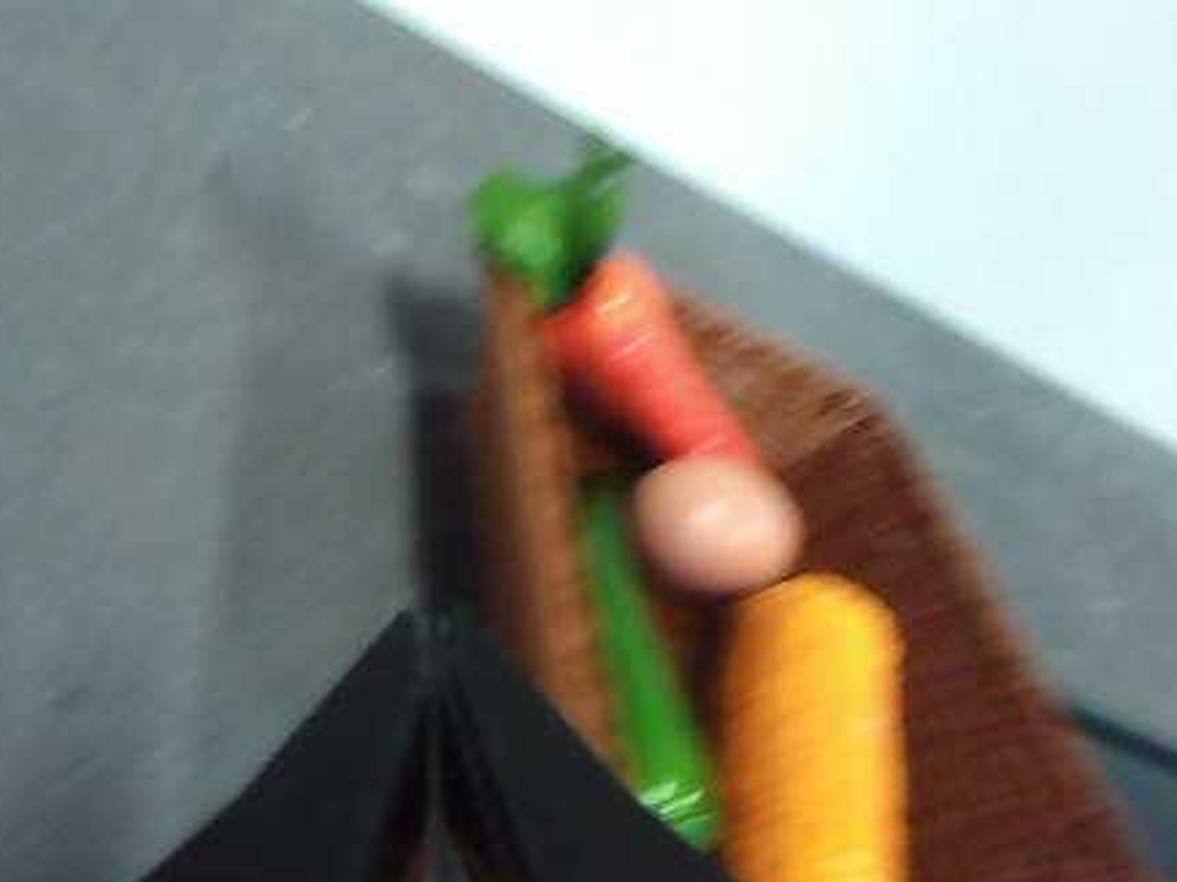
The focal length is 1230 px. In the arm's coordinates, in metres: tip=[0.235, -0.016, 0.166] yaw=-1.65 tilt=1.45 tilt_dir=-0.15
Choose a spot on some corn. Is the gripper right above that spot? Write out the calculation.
Corn: pixel (813, 764)
Where the gripper would land: below the image
Error right in the image ≈ 0.161 m
Error up in the image ≈ 0.132 m
Image right, in the arm's axes = (cos(yaw), sin(yaw)) = (cos(-1.65), sin(-1.65)) = (-0.079, -0.997)
Image up, in the arm's axes = (-sin(yaw), cos(yaw)) = (0.997, -0.079)
Move = error right × image right + error up × image up = 0.161 × (-0.079, -0.997) + 0.132 × (0.997, -0.079) = (0.119, -0.171) m
Target = tip + move = (0.235, -0.016) + (0.119, -0.171) = (0.354, -0.187) m
Length of the move = √(0.119² + (-0.171)²) = 0.208 m
Lined up (within 0.02 m)? 0.208 ≥ 0.02, so no
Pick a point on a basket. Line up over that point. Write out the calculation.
Basket: pixel (956, 645)
Where the gripper would land: below the image
Error right in the image ≈ 0.246 m
Error up in the image ≈ 0.218 m
Image right, in the arm's axes = (cos(yaw), sin(yaw)) = (cos(-1.65), sin(-1.65)) = (-0.079, -0.997)
Image up, in the arm's axes = (-sin(yaw), cos(yaw)) = (0.997, -0.079)
Move = error right × image right + error up × image up = 0.246 × (-0.079, -0.997) + 0.218 × (0.997, -0.079) = (0.198, -0.262) m
Target = tip + move = (0.235, -0.016) + (0.198, -0.262) = (0.433, -0.278) m
Length of the move = √(0.198² + (-0.262)²) = 0.328 m
Lined up already (within 0.02 m)? 0.328 ≥ 0.02, so no
